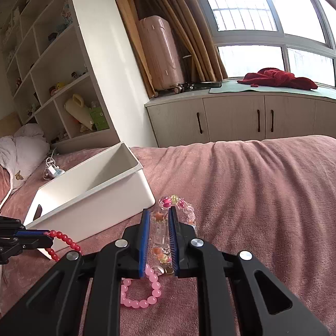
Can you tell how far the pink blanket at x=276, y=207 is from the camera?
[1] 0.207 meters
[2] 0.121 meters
1
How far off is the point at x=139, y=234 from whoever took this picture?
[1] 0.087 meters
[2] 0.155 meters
1
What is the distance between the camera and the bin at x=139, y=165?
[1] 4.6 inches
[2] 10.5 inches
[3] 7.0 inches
2
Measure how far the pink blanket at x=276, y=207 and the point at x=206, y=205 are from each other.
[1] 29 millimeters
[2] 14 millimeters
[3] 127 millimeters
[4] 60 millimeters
3
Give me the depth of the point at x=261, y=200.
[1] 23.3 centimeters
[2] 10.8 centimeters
1
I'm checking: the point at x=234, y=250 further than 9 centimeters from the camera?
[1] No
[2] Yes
2
